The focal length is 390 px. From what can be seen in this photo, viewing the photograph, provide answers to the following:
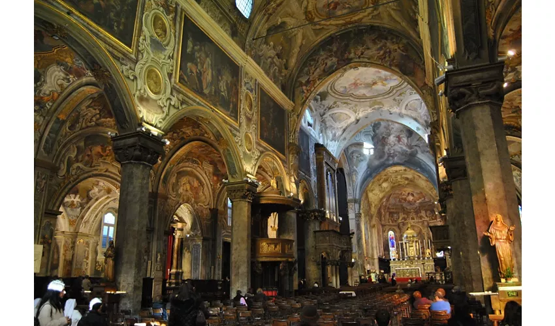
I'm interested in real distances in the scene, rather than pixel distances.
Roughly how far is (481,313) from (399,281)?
32777 millimetres

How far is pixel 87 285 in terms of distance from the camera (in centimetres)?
1243

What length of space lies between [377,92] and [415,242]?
23716 millimetres

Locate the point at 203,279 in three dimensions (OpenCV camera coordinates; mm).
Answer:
(-4013, 6312, 20922)

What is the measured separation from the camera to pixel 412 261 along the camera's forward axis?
136 ft

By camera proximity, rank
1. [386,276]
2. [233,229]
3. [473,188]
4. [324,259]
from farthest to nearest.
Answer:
[386,276], [324,259], [233,229], [473,188]

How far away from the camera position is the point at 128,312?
8.90 meters

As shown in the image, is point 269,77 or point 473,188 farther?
point 269,77

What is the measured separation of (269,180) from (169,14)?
11394 mm

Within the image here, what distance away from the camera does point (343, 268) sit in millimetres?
28516

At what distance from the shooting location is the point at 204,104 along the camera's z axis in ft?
45.7

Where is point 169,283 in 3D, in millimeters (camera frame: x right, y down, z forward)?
(-5708, 6398, 20406)

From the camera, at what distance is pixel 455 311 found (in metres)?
5.32

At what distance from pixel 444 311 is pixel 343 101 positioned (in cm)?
2264

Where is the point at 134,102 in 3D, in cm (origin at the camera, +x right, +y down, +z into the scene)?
(-394, -169, 1066)

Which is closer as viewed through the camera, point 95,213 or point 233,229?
point 233,229

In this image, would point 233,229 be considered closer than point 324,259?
Yes

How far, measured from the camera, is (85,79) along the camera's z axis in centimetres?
1257

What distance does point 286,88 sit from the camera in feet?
71.4

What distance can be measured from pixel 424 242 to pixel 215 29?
131 ft

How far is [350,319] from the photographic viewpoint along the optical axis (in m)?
6.67

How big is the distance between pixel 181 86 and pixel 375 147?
26.6m

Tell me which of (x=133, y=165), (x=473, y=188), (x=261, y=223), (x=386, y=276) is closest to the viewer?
(x=473, y=188)
